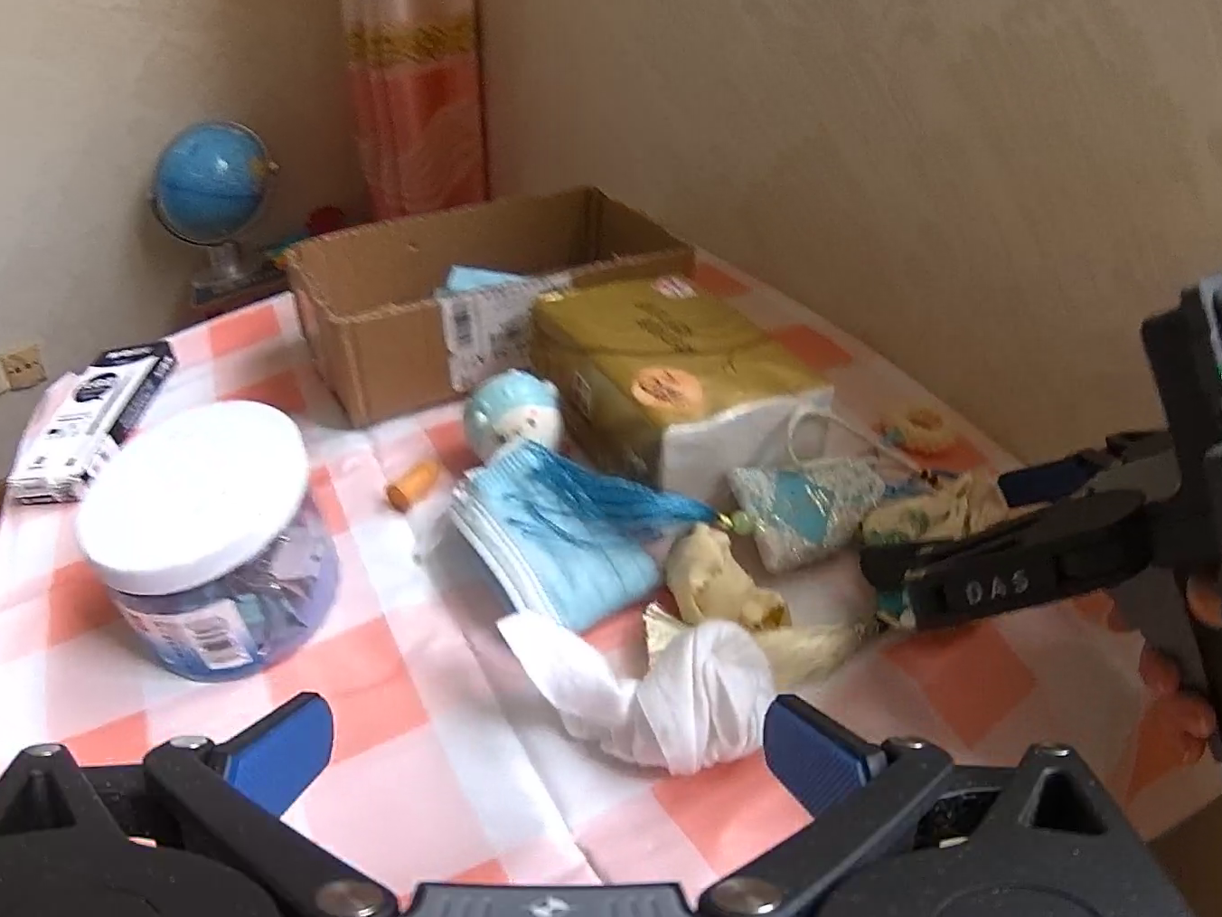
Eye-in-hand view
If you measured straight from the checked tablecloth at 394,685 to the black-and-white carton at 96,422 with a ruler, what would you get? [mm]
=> It's about 287 millimeters.
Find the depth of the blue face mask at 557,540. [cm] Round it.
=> It's about 26 centimeters away.
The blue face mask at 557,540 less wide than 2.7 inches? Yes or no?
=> Yes
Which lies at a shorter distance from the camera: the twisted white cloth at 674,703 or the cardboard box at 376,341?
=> the twisted white cloth
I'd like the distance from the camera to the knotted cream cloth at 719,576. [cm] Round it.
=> The knotted cream cloth at 719,576 sits about 25 centimeters away.
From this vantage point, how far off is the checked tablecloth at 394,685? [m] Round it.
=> I'd say 0.25 meters.
